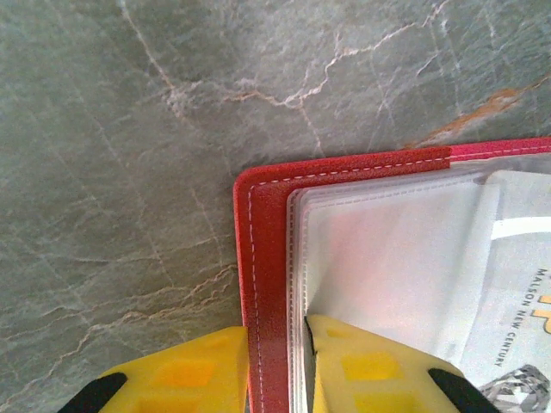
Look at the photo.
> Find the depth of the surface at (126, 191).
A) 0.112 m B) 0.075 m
B
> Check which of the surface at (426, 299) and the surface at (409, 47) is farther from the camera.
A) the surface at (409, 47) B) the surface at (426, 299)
B
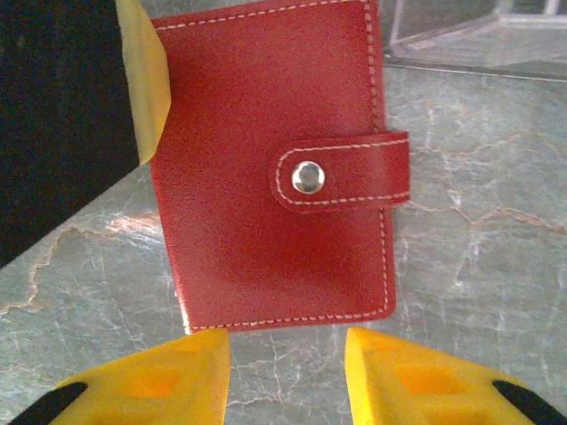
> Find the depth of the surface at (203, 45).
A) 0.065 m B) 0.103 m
B
